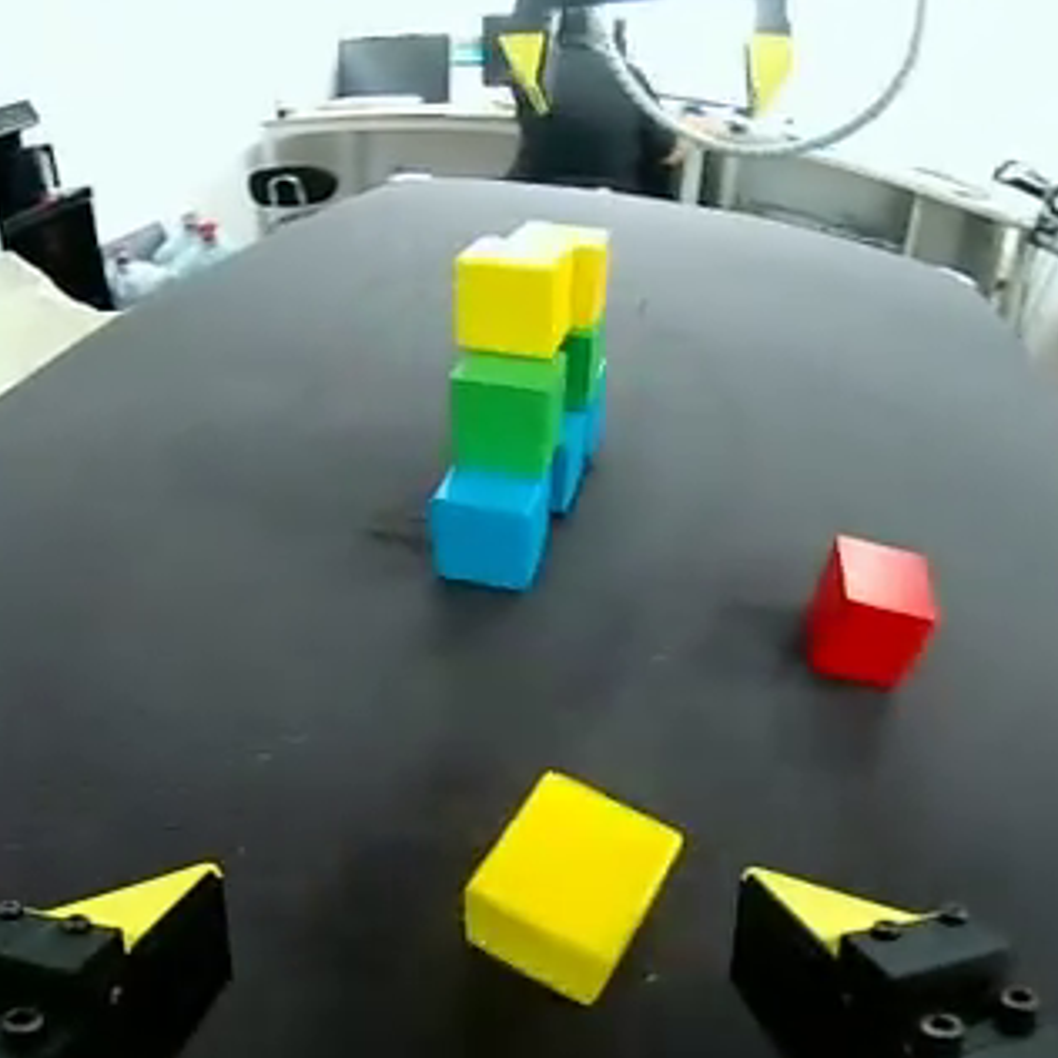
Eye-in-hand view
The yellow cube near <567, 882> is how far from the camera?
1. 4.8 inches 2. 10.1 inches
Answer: 1. 4.8 inches
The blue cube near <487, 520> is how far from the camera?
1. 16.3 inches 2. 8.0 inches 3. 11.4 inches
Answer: 2. 8.0 inches
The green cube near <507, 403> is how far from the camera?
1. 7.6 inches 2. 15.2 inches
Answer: 1. 7.6 inches
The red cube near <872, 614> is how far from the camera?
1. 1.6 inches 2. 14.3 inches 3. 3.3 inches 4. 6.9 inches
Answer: 4. 6.9 inches
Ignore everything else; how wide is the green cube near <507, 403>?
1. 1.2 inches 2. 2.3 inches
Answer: 1. 1.2 inches
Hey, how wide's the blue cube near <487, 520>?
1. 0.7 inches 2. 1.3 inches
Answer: 2. 1.3 inches
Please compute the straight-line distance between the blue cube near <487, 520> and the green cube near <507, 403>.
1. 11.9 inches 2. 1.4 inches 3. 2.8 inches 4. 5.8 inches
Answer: 2. 1.4 inches
